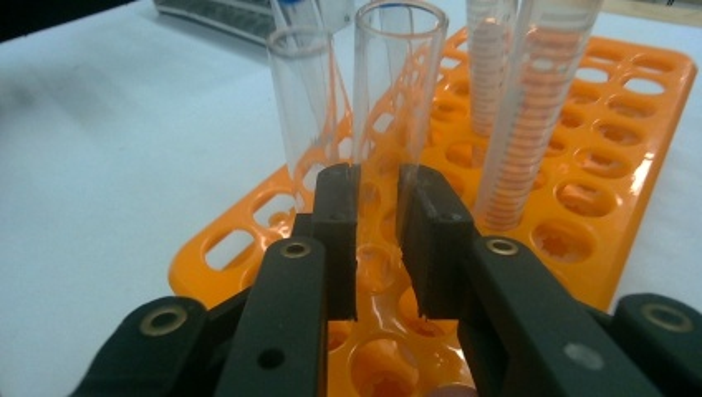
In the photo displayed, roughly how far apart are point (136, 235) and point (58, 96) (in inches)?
8.68

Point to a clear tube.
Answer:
[389,124]

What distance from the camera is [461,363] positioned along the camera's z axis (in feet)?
0.311

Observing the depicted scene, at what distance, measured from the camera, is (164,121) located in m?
0.280

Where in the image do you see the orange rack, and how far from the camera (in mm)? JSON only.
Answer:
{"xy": [629, 124], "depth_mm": 151}

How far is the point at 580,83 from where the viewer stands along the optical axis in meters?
0.177

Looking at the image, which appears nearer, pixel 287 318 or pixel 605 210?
pixel 287 318

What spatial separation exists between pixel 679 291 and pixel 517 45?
0.462 feet

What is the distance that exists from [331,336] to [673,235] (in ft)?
0.569

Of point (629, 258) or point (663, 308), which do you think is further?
point (629, 258)

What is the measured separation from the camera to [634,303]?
0.060 metres

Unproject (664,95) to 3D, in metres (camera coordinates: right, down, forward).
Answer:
(0.143, -0.047, 0.162)

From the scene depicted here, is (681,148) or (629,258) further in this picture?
(681,148)

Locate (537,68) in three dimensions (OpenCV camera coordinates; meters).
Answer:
(0.045, -0.032, 0.087)

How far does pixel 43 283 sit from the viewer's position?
0.185 m

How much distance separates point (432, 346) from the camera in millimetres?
98

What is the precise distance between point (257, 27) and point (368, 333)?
0.321 m

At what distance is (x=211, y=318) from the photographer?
0.214ft

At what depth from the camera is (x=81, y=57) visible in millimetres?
378
